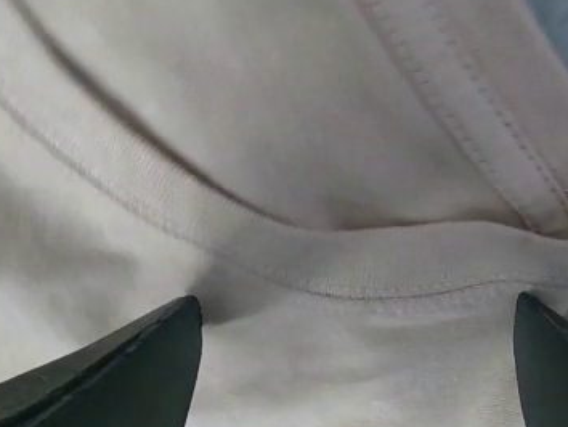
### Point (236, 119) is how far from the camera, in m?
0.137 m

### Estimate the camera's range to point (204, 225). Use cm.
14.9 cm

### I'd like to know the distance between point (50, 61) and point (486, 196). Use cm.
9.6 cm

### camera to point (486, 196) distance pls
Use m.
0.132 m

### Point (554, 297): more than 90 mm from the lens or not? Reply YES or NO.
YES

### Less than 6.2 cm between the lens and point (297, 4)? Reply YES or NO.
NO

